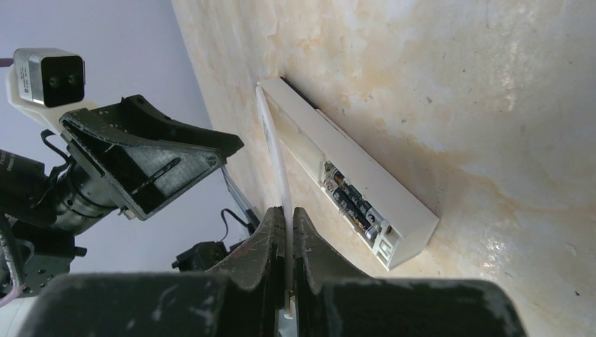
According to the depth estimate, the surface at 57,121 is 0.246 m from the camera.
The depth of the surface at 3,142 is 0.573 m.
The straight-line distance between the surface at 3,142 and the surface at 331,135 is 0.705 m.
